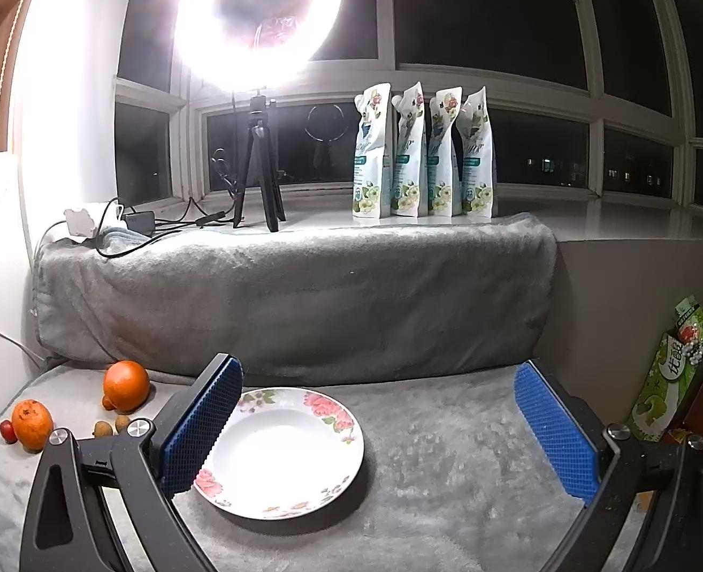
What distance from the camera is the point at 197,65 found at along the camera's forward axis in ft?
1.28

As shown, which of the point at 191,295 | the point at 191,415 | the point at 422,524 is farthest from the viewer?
the point at 191,295

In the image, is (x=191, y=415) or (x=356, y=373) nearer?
(x=191, y=415)

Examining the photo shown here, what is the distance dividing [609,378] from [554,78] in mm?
1159

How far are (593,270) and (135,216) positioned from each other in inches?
28.46

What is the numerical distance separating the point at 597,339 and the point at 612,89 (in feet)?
4.15

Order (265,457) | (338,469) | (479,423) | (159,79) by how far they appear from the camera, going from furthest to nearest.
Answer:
(159,79)
(479,423)
(265,457)
(338,469)

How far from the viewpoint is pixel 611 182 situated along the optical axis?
41.52 inches

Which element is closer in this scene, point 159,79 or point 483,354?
point 483,354

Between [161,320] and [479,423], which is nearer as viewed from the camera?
[479,423]

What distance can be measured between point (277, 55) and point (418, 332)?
43.2 cm

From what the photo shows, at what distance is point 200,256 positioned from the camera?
1.222 ft

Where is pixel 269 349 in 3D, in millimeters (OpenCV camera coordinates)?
(-103, 80, 403)

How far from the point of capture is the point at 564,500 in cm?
20.7

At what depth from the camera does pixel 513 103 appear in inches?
38.24

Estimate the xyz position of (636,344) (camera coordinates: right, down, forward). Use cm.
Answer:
(53.3, 12.3, 44.2)

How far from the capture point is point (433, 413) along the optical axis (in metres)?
0.36

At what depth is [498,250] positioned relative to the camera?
37.0cm

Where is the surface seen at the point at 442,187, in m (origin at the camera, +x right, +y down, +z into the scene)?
(0.152, -0.165, 0.522)

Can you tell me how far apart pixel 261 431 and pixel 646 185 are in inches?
70.36

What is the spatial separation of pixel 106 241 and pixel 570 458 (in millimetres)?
542

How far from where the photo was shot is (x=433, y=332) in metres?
0.40

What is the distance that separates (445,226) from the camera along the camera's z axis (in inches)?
15.60
